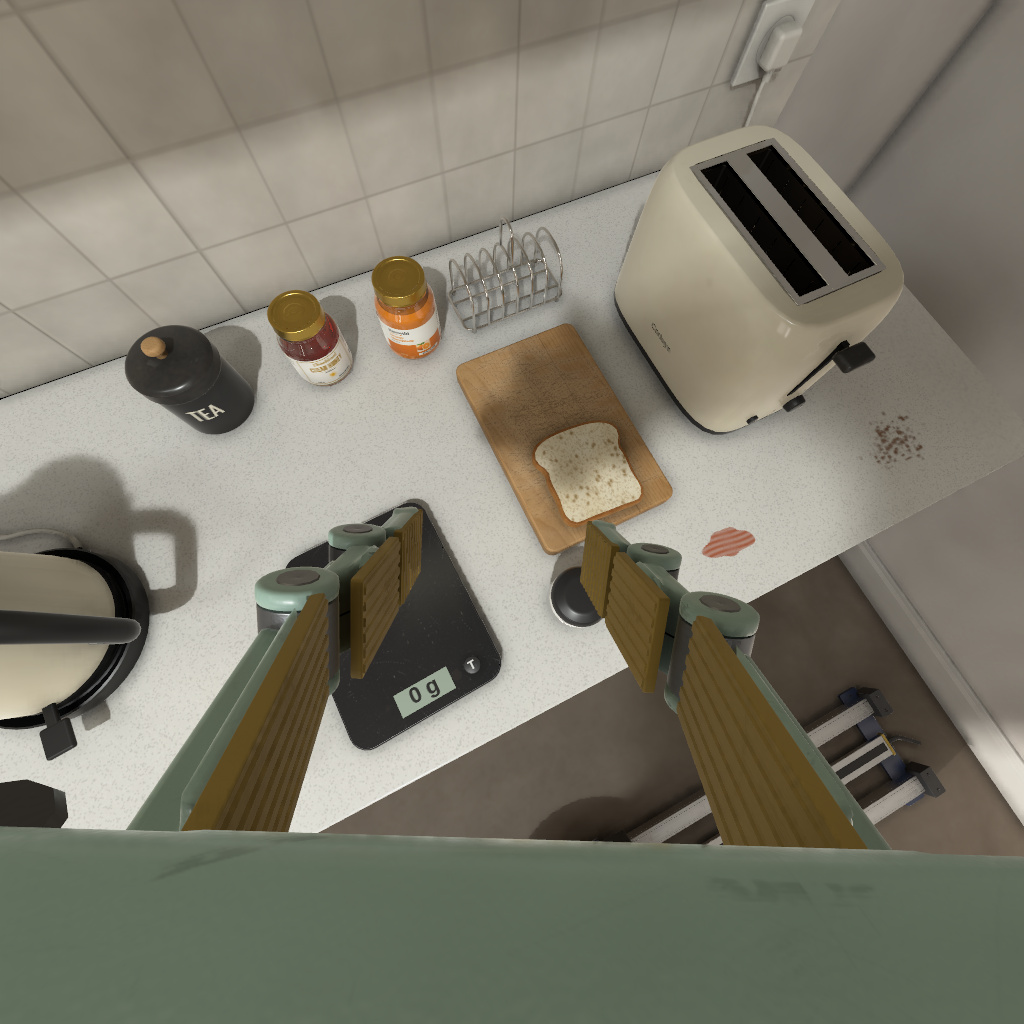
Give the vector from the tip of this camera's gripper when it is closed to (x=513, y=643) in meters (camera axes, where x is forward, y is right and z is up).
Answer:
(0.293, 0.005, -0.123)

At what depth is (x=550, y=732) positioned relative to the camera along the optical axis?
1.30 m

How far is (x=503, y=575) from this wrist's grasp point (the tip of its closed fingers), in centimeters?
31.8

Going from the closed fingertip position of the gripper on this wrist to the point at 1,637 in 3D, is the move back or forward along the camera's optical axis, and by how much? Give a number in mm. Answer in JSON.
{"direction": "forward", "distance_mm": 108}

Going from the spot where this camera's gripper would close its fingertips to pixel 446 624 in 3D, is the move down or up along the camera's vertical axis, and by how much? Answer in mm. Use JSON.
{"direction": "down", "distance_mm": 99}

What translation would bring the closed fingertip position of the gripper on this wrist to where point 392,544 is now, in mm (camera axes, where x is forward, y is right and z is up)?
(-39, -40, 10)

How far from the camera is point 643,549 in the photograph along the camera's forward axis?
6.88 inches

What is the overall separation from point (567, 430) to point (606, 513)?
11.0 cm

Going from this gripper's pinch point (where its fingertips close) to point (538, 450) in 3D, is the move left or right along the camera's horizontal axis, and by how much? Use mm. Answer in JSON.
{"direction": "right", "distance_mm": 34}

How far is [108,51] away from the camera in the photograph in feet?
1.15

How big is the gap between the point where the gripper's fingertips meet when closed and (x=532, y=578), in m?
0.32

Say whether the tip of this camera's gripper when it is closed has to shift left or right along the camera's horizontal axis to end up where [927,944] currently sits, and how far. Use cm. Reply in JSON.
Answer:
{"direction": "right", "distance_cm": 2.6}

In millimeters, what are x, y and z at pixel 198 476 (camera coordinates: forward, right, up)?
(536, -378, 43)

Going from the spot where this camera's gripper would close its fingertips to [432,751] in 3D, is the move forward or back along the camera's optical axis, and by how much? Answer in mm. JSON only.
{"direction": "forward", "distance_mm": 260}

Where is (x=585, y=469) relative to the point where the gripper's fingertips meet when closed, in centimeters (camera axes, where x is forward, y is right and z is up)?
(31.6, 8.9, 7.1)

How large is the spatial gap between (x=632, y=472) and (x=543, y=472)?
0.10 meters

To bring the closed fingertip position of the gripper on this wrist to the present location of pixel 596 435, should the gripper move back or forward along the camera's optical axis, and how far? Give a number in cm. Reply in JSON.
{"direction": "forward", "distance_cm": 32.9}

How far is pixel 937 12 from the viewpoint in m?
0.69

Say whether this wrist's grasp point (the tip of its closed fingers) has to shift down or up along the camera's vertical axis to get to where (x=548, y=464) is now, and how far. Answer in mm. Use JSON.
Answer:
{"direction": "up", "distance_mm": 77}

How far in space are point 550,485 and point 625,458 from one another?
0.313 feet
